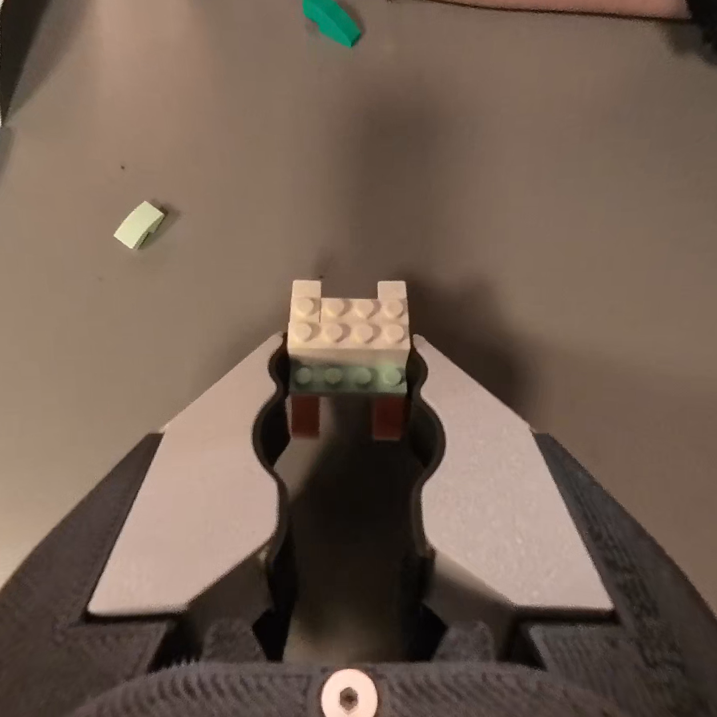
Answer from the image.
### 60 mm: is the point at (429, 462) farther than that from the camera? Write 1 for yes and 0 for no.
1

### Is the point at (338, 109) less than 140 mm from the camera? Write 1 for yes and 0 for no.
0

### Which is further into the scene, the point at (312, 707) or the point at (109, 197)?
the point at (109, 197)

### Estimate the distance between the camera and the point at (99, 380). [millimeters]
150 mm

### I want to know how far the point at (439, 259) is from the camera. [millimeters]
168 mm

